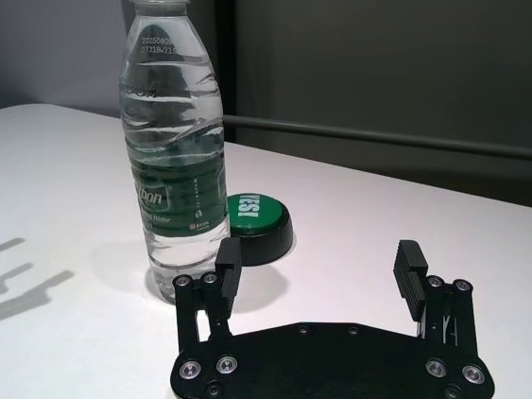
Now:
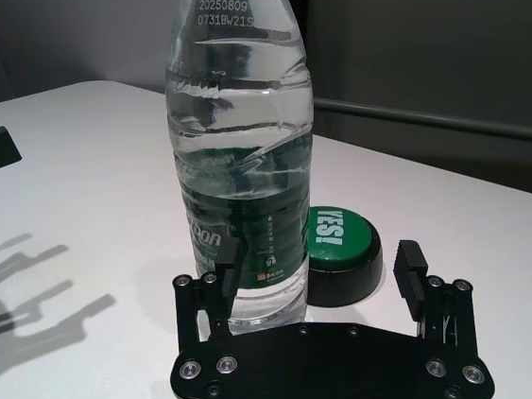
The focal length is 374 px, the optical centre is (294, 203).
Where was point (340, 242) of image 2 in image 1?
[257, 215]
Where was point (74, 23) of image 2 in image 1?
[8, 49]
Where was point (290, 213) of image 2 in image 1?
[210, 177]
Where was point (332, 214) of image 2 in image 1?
[251, 197]
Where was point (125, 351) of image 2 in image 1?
[85, 307]
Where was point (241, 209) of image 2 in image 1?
[175, 173]
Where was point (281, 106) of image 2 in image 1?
[198, 106]
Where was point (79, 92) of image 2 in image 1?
[16, 114]
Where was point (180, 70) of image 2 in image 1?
[129, 83]
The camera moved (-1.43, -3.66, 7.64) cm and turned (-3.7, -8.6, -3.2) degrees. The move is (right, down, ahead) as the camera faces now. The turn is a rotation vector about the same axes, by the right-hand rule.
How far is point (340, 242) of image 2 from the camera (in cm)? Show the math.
In image 1: (257, 215)
Lens distortion: small
With the camera's turn undone = (257, 215) rotated by (3.7, 8.6, 3.2) degrees = (313, 190)
Parallax in y = 190 - 242 = -52 px
Pixels from centre = 190 - 203 = -13 px
Depth = (focal length · move down - pixels from centre · move ahead) / parallax = (374 · (-3.66) - (-13) · 7.64) / (-52) = (-1368.84 - (-99.32)) / (-52) = -1269.52 / (-52) = 24.4 cm
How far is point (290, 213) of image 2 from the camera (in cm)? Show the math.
In image 1: (210, 177)
Lens distortion: small
With the camera's turn undone = (210, 177) rotated by (3.7, 8.6, 3.2) degrees = (269, 150)
Parallax in y = 150 - 213 = -63 px
Pixels from centre = 150 - 203 = -53 px
Depth = (focal length · move down - pixels from centre · move ahead) / parallax = (374 · (-3.66) - (-53) · 7.64) / (-63) = (-1368.84 - (-404.92)) / (-63) = -963.92 / (-63) = 15.3 cm
